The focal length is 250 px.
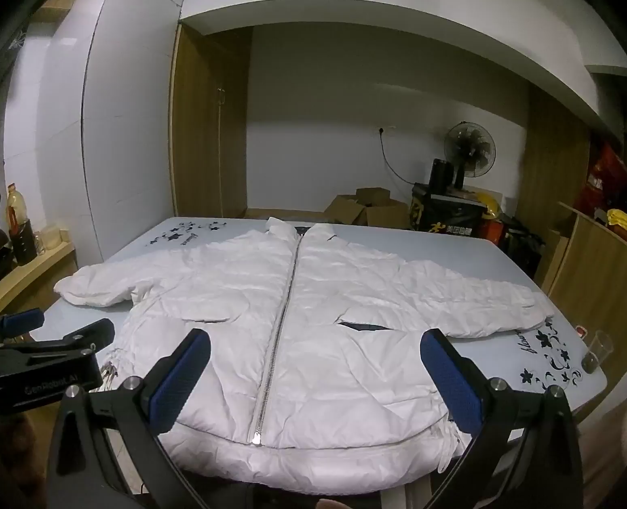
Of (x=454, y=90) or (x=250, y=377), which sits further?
(x=454, y=90)

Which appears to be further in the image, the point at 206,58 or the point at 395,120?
the point at 395,120

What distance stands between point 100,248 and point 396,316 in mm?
879

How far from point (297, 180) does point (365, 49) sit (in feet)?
4.191

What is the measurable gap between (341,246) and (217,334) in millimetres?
381

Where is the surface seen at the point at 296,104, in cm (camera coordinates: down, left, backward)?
(-117.3, 13.2, -167.0)

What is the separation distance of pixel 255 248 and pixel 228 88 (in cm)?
139.6

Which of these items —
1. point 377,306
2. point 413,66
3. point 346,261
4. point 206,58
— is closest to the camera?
point 377,306

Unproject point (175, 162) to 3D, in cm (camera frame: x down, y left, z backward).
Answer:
(-43.5, 64.9, -97.3)

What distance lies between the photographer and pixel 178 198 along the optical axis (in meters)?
1.050

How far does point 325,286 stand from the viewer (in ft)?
1.523

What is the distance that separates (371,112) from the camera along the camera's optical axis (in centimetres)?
165.5

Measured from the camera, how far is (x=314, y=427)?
0.749ft

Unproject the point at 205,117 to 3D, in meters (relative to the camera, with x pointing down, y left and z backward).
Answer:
(-0.783, 0.614, -1.149)

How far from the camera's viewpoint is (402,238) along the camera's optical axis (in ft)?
2.815

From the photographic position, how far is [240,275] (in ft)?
1.658

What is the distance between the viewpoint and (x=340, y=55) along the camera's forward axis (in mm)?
1474

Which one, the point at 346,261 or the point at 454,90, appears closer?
the point at 346,261

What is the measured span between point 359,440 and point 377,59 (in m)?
2.211

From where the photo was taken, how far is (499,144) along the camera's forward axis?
162.7 cm

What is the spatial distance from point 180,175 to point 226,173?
54.2cm

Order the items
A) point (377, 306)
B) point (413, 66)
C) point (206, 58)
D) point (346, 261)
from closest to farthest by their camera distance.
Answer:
point (377, 306) → point (346, 261) → point (206, 58) → point (413, 66)

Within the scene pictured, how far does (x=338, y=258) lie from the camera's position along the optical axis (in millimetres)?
569
